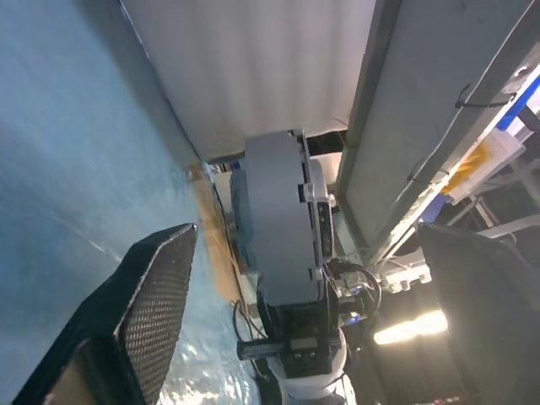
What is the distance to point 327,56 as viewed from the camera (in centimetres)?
72.8

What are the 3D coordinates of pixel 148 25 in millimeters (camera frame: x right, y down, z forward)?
(-215, -313, 576)

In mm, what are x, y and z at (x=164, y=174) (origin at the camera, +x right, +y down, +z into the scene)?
(-159, -44, 490)

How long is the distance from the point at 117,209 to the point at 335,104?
714 millimetres

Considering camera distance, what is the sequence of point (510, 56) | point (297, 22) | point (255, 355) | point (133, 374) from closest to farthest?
point (133, 374), point (255, 355), point (510, 56), point (297, 22)

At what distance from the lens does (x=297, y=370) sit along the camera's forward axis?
0.844 feet

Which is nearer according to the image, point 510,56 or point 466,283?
point 466,283

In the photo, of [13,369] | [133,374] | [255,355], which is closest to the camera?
[133,374]

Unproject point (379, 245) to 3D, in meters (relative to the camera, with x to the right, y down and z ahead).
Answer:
(0.274, 0.105, 0.852)

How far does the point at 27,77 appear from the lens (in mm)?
210

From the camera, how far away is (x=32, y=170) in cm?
18.3

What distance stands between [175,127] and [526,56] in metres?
0.616

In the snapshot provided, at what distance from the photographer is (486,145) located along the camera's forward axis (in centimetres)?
58.6

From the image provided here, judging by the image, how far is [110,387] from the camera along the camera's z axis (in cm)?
6.1

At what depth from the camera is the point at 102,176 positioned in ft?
0.898

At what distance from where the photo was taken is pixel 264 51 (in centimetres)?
68.6

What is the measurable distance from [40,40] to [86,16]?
0.537 ft

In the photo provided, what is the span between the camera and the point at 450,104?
0.425 m

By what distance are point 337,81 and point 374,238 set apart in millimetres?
413

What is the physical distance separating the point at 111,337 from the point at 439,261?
86 mm

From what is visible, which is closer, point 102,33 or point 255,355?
point 255,355

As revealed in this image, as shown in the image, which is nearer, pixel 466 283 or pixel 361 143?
pixel 466 283

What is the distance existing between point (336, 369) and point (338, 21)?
63.0 centimetres
